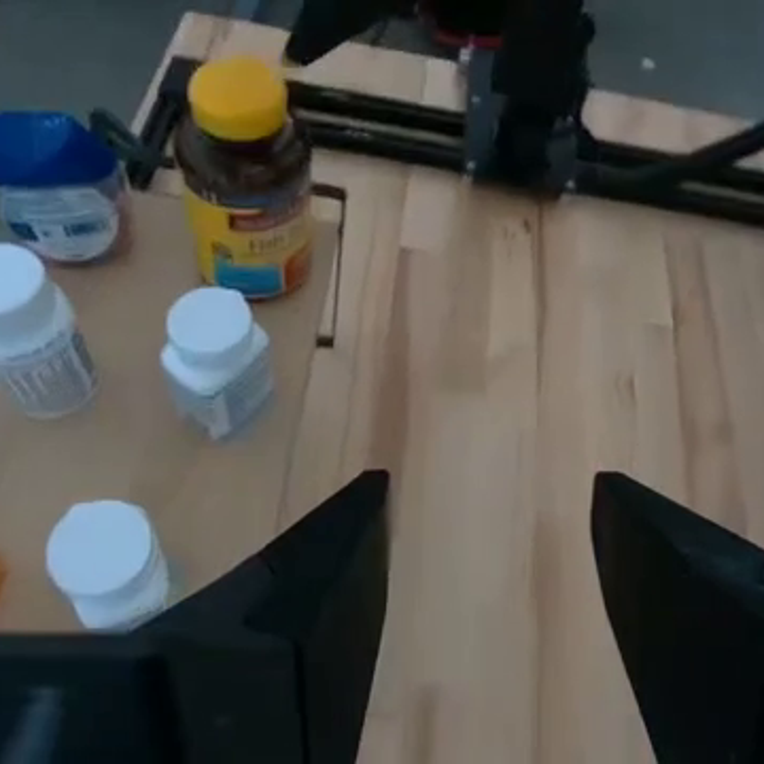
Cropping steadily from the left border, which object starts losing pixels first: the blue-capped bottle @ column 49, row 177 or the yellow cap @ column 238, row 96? The blue-capped bottle
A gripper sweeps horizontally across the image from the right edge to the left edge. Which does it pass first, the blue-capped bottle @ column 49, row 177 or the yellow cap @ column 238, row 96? The yellow cap
